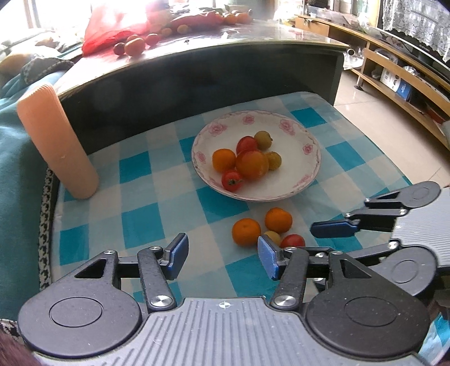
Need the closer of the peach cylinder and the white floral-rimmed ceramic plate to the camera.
the peach cylinder
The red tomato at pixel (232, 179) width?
2.5 centimeters
